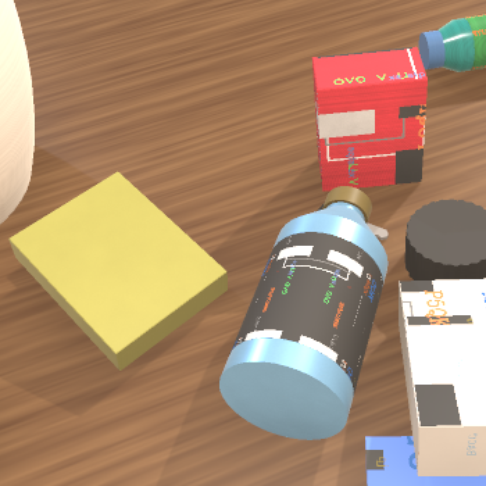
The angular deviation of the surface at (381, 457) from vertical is 90 degrees.
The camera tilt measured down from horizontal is 45 degrees.
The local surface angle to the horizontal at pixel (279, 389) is 90 degrees.
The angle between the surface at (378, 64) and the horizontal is 0 degrees.
